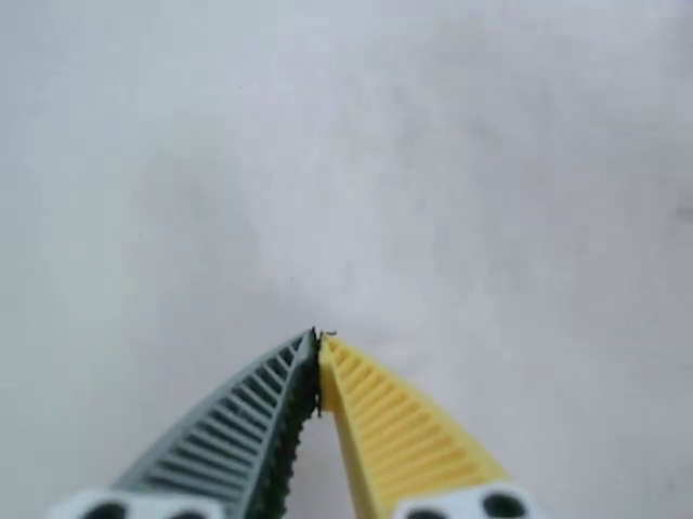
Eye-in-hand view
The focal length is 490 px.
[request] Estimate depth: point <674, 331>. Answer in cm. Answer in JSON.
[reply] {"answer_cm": 13.3}
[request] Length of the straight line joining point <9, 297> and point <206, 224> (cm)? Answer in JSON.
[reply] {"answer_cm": 11.0}
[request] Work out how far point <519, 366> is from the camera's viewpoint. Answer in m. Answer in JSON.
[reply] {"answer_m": 0.144}
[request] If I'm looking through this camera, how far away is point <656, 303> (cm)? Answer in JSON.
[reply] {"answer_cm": 13.6}
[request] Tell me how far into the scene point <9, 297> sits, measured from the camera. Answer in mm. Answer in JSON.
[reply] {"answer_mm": 229}
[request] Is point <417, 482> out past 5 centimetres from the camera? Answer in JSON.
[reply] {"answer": true}
